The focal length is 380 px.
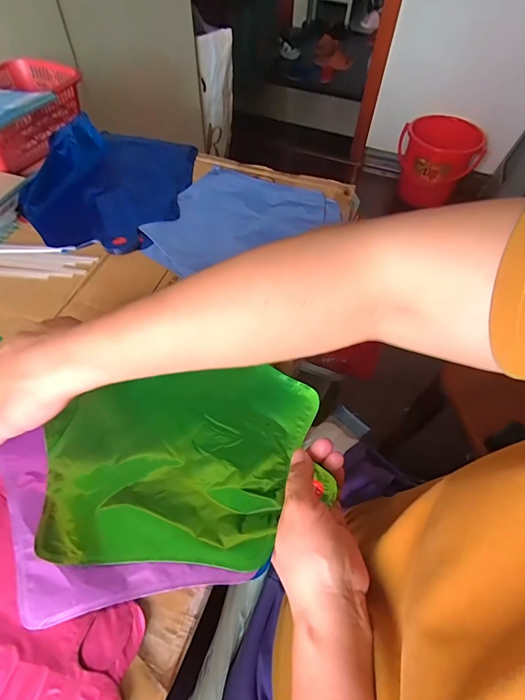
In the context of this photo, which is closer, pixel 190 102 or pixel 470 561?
pixel 470 561

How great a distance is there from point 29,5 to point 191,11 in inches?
21.05

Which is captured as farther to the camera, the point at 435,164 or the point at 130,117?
the point at 435,164

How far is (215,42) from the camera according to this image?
1107 millimetres

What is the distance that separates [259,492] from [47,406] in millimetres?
167

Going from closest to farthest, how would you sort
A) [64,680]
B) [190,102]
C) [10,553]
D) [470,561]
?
1. [470,561]
2. [64,680]
3. [10,553]
4. [190,102]

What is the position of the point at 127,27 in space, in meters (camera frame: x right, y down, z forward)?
(-0.373, -0.883, 1.083)

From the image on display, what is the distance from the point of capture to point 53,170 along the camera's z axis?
51.8 centimetres

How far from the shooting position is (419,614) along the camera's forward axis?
7.60 inches

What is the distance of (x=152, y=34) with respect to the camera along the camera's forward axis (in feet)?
3.625

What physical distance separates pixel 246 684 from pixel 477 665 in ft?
1.026

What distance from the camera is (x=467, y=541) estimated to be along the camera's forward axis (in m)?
0.190

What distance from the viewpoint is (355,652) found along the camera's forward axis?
0.222 metres

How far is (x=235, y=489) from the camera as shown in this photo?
0.962 feet

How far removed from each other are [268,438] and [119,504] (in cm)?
13.0

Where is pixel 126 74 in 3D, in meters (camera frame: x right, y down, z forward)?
(-0.414, -0.828, 1.186)

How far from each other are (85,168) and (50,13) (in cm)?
39.0

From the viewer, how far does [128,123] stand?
1.296m

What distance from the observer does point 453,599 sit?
0.181m

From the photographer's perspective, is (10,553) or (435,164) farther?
(435,164)

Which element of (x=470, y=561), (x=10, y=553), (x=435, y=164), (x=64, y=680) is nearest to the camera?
(x=470, y=561)

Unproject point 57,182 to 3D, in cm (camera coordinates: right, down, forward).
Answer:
(-27.4, -22.3, 51.5)

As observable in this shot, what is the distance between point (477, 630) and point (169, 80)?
1.459 meters
